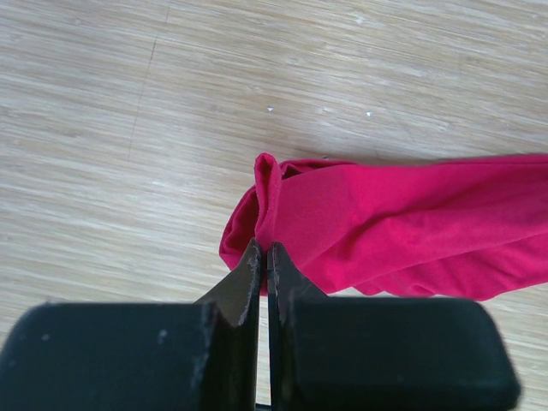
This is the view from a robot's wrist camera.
point <145, 282> behind point <514, 238> (depth) ... 2 inches
line length point <399, 292> to point <93, 223> ... 11 inches
line length point <393, 254> to point <145, 282> ... 9 inches
